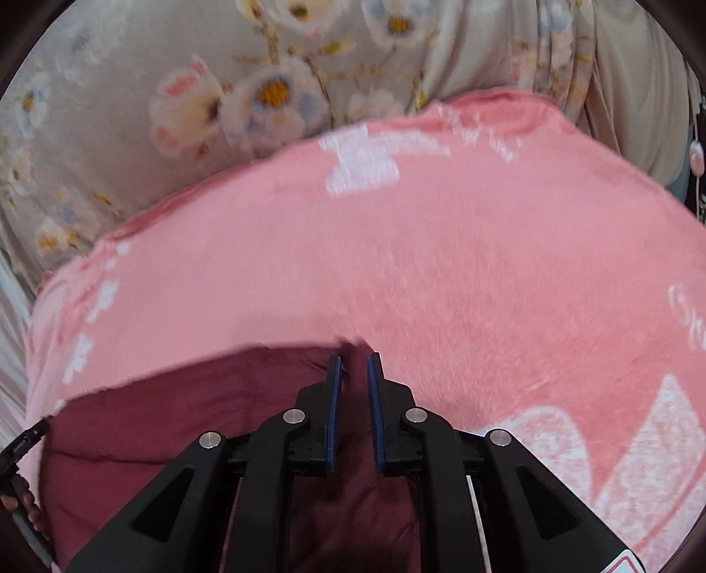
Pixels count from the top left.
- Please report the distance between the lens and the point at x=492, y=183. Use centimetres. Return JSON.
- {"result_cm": 30.1}
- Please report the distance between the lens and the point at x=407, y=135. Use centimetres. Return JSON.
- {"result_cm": 47.2}
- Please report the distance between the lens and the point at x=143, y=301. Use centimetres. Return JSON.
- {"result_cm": 33.7}
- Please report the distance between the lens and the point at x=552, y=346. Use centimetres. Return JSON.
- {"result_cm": 14.9}
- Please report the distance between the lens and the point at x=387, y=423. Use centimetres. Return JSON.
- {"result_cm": 7.8}
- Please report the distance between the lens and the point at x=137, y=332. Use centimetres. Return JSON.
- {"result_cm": 29.0}
